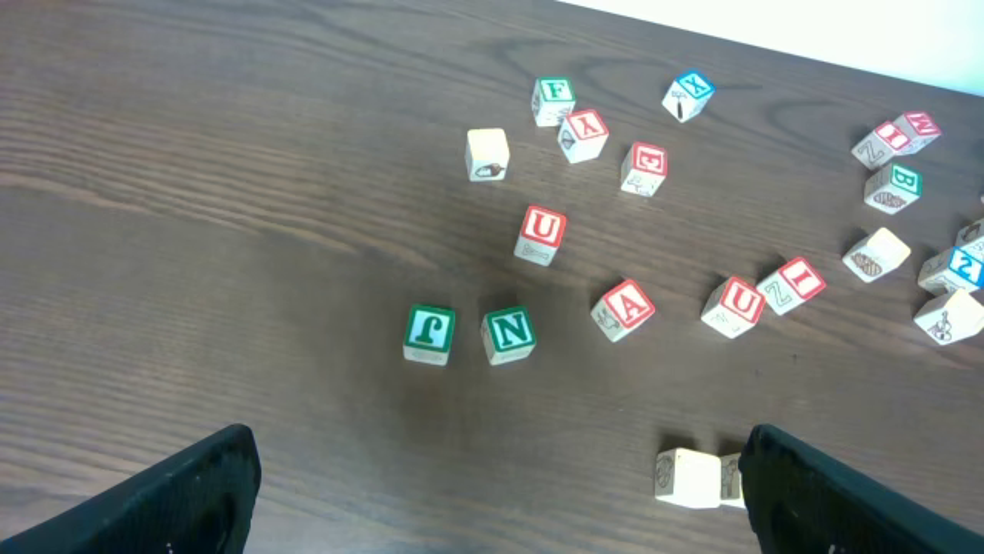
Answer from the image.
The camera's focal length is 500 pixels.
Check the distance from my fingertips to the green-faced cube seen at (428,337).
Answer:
The gap is 0.236 meters.
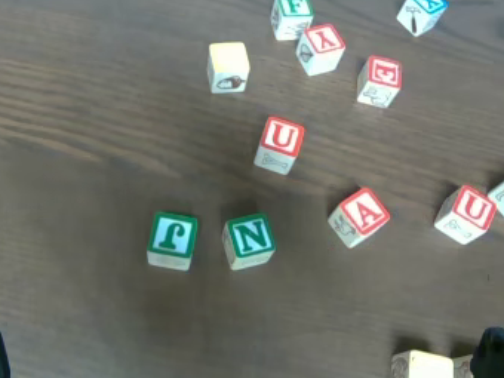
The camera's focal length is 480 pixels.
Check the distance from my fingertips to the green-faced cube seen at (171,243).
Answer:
The gap is 0.235 meters.
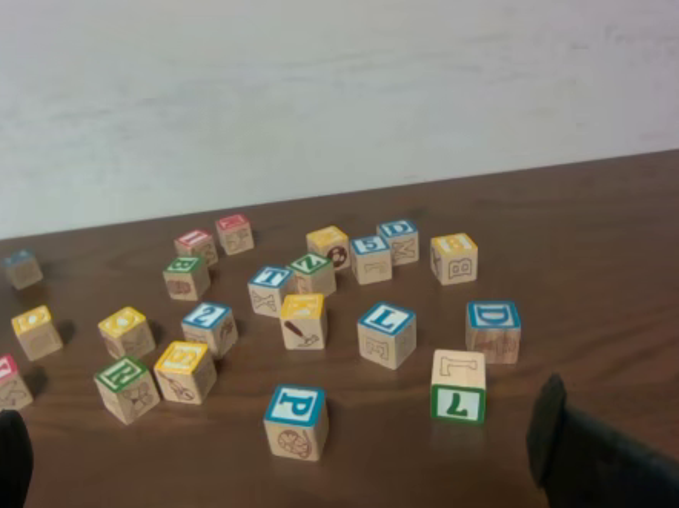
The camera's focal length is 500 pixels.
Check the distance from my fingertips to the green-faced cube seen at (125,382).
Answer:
The gap is 0.258 meters.
